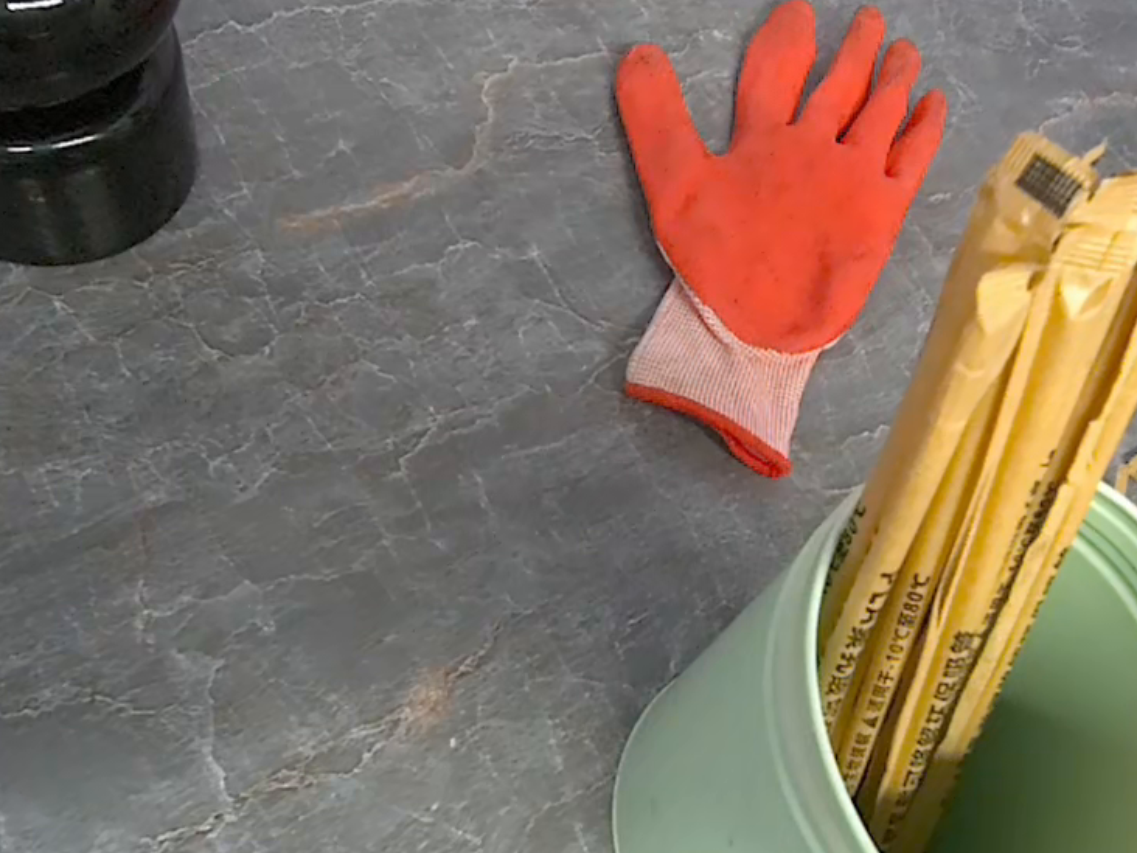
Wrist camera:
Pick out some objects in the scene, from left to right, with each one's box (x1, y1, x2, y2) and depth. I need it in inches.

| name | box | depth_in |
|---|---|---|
| yellow paper-wrapped stick | [819, 134, 1095, 788] | 6.9 |
| yellow paper-wrapped stick | [836, 370, 1017, 792] | 8.5 |

